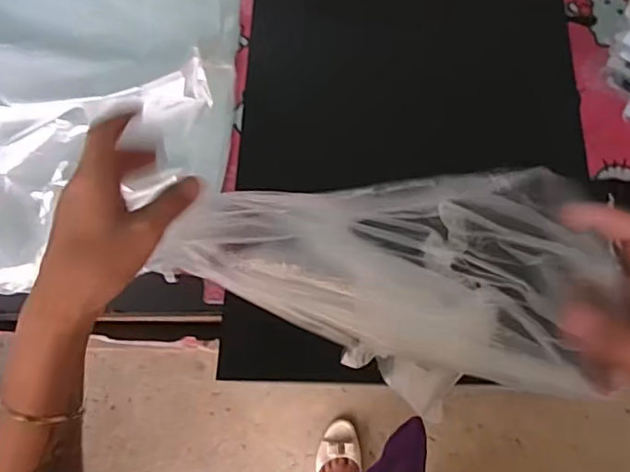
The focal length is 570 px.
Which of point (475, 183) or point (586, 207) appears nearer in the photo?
point (586, 207)

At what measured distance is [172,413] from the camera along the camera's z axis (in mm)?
1448

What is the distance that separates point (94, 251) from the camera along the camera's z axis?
353mm

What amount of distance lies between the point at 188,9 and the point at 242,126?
7.39 inches

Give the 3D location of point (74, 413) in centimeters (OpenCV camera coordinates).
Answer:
(-15.2, 11.2, 36.8)

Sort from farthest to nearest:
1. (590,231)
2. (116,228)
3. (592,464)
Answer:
(592,464)
(116,228)
(590,231)

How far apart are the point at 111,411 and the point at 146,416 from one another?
87mm

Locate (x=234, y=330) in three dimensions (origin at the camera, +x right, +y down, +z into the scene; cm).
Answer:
(-7.7, 9.2, 55.4)

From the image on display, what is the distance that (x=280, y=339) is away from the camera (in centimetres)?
55.3

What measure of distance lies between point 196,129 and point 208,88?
5.0 cm

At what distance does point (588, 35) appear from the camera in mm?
662

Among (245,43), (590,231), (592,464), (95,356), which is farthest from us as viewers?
(95,356)

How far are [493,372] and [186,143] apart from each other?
0.43 metres

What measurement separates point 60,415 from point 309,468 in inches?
44.34

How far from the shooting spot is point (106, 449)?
1.42m

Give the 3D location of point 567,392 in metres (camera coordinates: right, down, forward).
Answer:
(0.168, 0.104, 0.367)

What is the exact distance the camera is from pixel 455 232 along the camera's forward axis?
0.41 metres

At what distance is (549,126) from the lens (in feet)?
2.03

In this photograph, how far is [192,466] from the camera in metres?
1.41

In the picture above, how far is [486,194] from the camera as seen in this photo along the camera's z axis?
0.37m

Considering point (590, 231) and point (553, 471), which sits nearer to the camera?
point (590, 231)

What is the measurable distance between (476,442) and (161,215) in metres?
1.21

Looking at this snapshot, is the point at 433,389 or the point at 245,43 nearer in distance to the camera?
the point at 245,43
